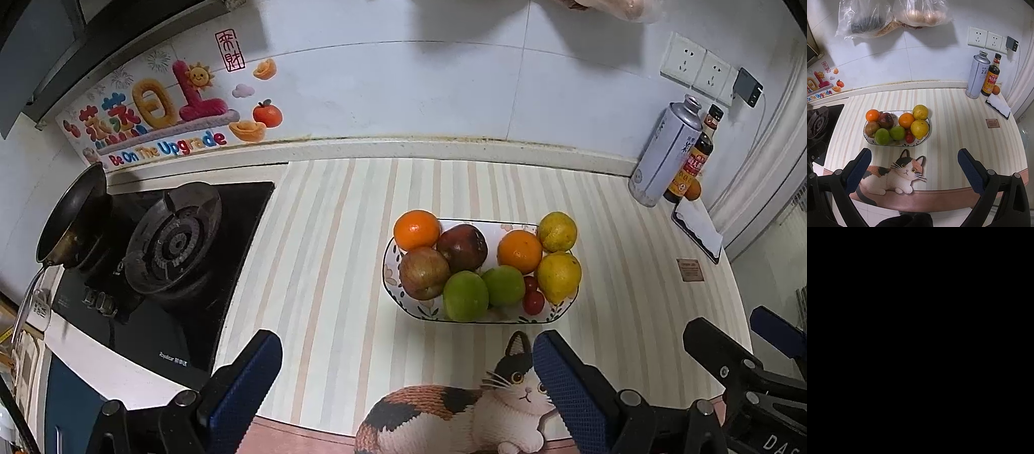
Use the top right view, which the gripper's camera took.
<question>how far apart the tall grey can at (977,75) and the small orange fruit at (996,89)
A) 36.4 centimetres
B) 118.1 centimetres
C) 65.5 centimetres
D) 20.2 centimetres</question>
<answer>D</answer>
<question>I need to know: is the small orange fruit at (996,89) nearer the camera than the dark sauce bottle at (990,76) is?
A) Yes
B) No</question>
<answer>B</answer>
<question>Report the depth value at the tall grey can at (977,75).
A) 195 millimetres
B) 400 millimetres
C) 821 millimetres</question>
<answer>B</answer>
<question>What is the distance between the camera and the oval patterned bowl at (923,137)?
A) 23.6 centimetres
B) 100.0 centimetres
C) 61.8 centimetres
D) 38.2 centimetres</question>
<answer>D</answer>
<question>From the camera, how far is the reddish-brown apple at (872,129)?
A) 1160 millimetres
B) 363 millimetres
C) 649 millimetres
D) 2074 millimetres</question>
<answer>B</answer>
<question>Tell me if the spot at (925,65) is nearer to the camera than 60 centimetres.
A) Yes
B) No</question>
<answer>A</answer>
